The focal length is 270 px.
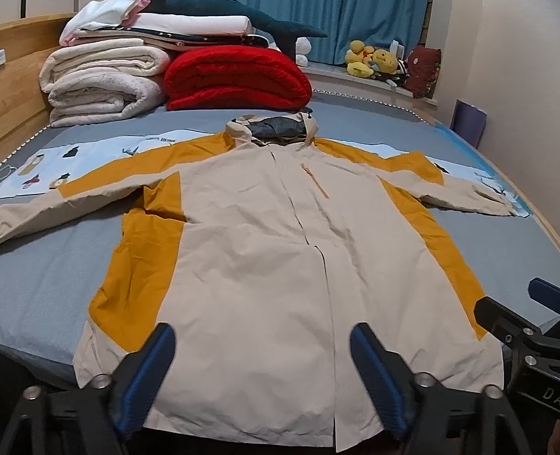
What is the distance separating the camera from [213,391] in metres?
0.23

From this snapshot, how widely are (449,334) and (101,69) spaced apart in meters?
1.27

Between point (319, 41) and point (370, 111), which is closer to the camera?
point (370, 111)

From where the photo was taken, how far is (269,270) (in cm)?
34.2

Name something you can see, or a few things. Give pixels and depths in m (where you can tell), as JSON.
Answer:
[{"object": "hood", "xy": [277, 129], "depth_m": 0.661}, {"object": "grey-sheeted bed", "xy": [26, 289]}]

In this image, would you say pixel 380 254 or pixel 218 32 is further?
pixel 218 32

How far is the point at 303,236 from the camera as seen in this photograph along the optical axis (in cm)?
41.7

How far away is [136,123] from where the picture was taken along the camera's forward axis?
796mm

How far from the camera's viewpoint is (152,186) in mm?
438

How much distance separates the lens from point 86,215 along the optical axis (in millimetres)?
409

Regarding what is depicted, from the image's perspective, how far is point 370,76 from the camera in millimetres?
1404

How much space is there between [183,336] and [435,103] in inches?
71.89

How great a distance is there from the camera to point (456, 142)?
1.07 meters

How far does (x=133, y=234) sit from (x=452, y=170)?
3.158 feet

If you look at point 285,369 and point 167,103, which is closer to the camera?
point 285,369

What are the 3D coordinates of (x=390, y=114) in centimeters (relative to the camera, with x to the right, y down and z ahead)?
(59.0, -61.1, 125.6)

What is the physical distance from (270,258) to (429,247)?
0.960 feet

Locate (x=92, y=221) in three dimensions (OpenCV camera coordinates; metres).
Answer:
(-0.336, -0.019, 0.400)
